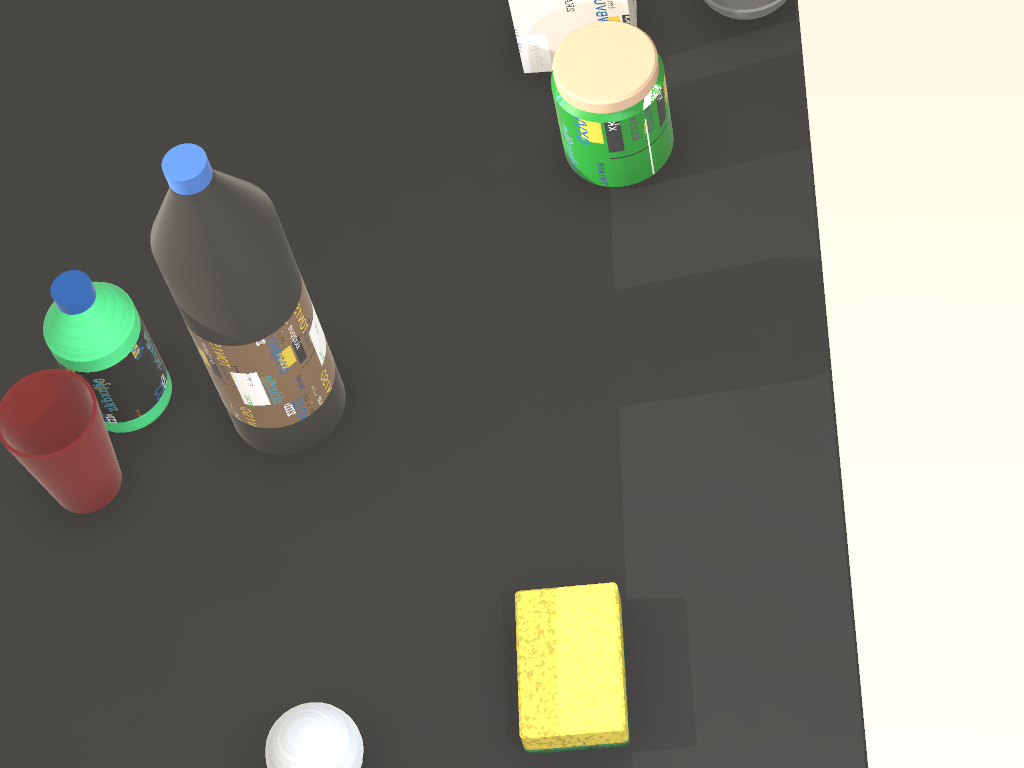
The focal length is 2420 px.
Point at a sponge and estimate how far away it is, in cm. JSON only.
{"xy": [571, 668], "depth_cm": 165.3}
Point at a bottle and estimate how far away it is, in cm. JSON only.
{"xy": [246, 305], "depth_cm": 164.0}
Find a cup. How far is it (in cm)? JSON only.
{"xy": [53, 425], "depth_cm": 179.4}
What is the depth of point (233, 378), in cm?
171.9
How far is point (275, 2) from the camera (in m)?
2.039
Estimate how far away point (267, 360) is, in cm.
169.9
